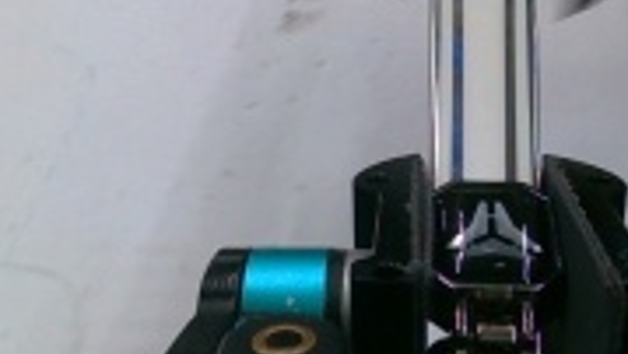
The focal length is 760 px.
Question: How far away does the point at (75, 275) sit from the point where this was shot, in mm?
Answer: Its depth is about 309mm.

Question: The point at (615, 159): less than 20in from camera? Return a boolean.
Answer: true

